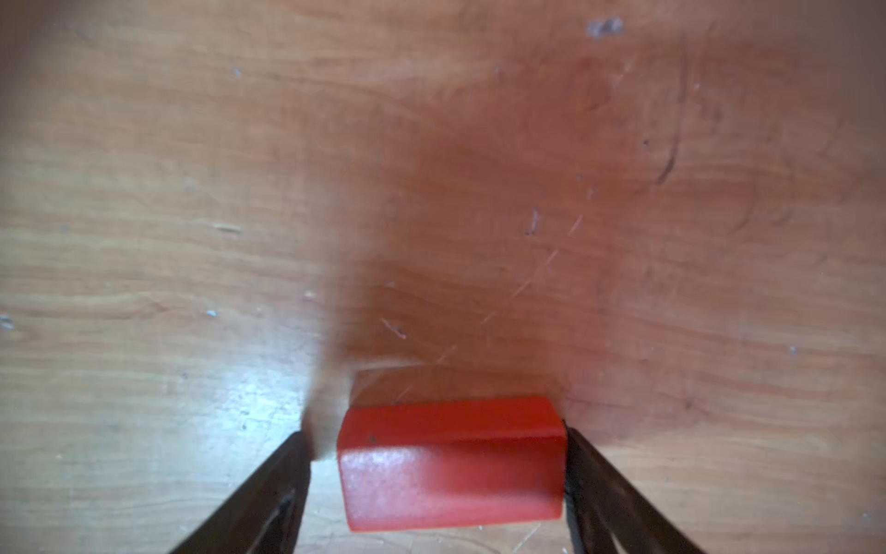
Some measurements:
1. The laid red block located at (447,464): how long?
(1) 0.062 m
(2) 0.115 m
1
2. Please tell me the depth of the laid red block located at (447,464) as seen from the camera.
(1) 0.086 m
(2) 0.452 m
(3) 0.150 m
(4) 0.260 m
1
